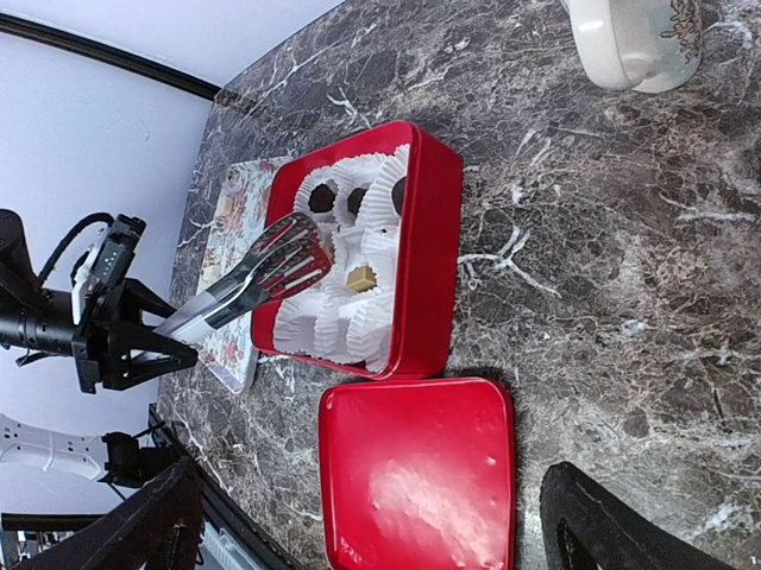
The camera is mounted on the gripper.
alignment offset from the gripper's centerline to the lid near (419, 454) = 1.4 inches to the right, 5.9 inches down
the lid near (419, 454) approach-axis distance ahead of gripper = 5.6 inches
